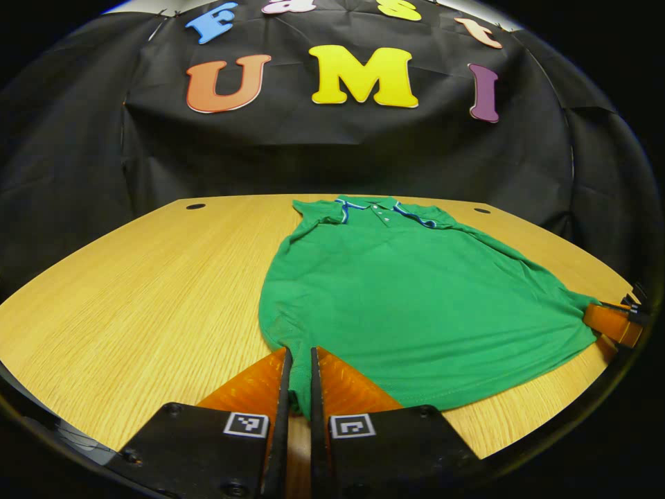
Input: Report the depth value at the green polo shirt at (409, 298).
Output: 216 millimetres
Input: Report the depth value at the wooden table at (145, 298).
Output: 175 millimetres
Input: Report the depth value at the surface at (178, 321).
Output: 158 millimetres
